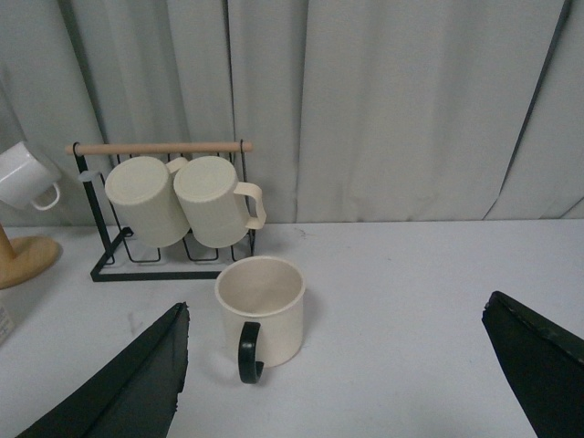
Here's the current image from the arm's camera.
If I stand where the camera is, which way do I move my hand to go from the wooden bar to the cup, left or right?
Right.
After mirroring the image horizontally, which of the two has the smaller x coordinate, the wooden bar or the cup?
The cup.
